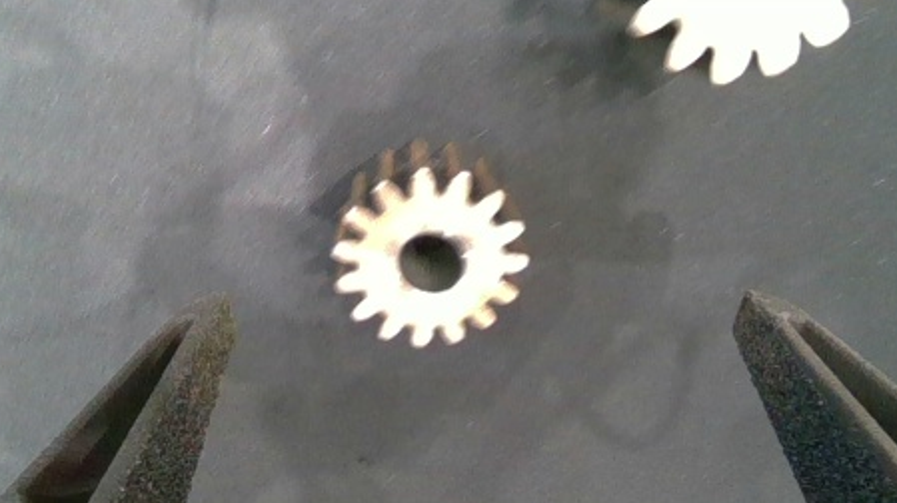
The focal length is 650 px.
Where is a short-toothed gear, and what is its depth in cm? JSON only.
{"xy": [426, 212], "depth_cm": 13.9}
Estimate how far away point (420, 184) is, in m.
0.14
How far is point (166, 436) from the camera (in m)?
0.09
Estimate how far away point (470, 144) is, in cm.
15.4
